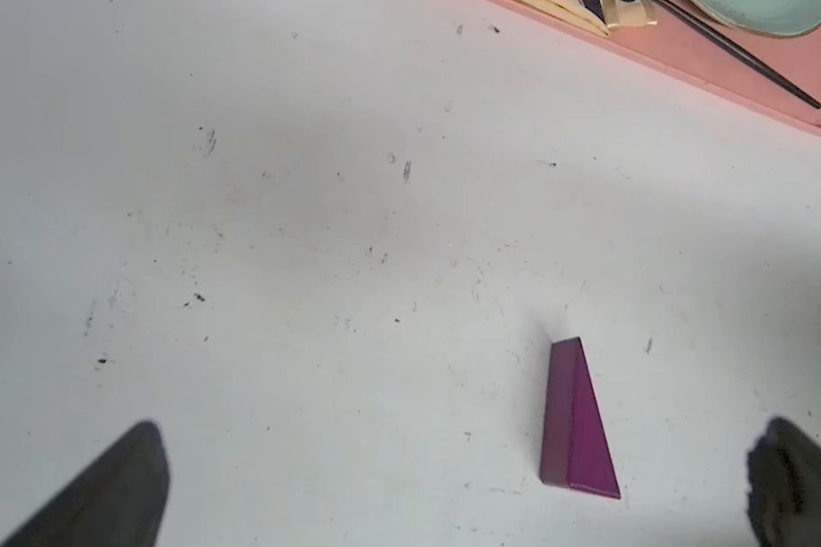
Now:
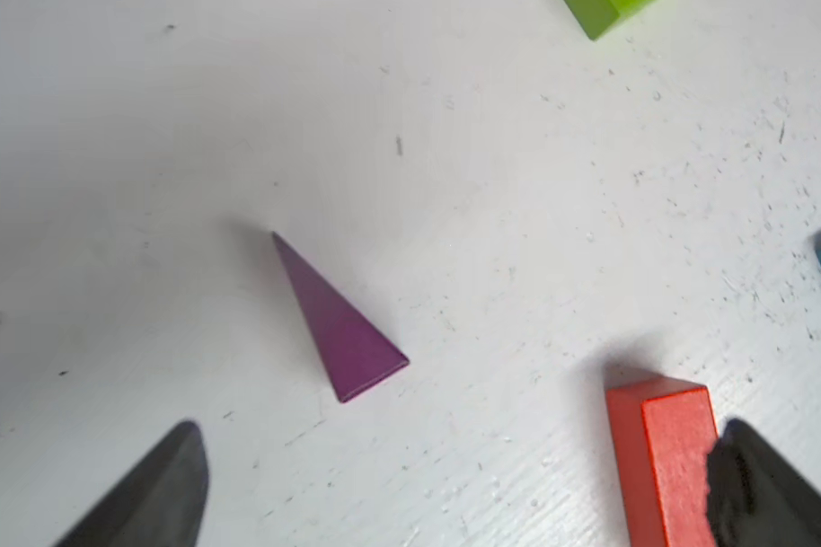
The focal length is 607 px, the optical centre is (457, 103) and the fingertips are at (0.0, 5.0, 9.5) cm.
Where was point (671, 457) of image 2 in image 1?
out of view
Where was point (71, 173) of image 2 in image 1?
[462, 206]
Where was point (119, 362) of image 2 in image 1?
[428, 340]
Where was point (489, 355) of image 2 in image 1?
out of view
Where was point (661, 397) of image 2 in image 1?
out of view
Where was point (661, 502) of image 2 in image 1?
out of view
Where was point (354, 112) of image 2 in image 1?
[631, 301]
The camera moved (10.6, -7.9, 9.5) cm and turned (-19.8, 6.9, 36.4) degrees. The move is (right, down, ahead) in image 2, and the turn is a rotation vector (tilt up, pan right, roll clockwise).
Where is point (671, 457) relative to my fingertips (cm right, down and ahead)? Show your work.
In image 1: out of view, so can't triangulate
Estimated depth ≈ 21.8 cm
Right of the camera ≈ 7.7 cm
Down from the camera ≈ 11.9 cm
Offset = (right, down, depth) - fingertips = (7.7, 11.9, 21.8) - (0.0, 5.0, 9.5) = (7.7, 6.9, 12.3) cm
Would the fingertips close on that exact spot? no
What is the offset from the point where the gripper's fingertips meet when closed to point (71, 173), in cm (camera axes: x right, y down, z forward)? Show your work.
In image 1: (462, 206)
Lens distortion: small
Corrected for the turn = (462, 206) rotated by (19.8, -6.9, -36.4) degrees = (388, 8)
Shift in x = 388 - 71 = 317 px
Pixels from centre = 388 - 457 = -69 px
Depth = (focal length · move right - pixels from centre · move ahead) / shift = (607 · 10.6 - (-69) · 9.5) / 317 = (6434.2 - (-655.5)) / 317 = 7089.7 / 317 = 22.4 cm
Right of the camera ≈ -14.3 cm
Down from the camera ≈ 2.4 cm
Offset = (right, down, depth) - fingertips = (-14.3, 2.4, 22.4) - (0.0, 5.0, 9.5) = (-14.3, -2.6, 12.9) cm
Would the fingertips close on that exact spot? no
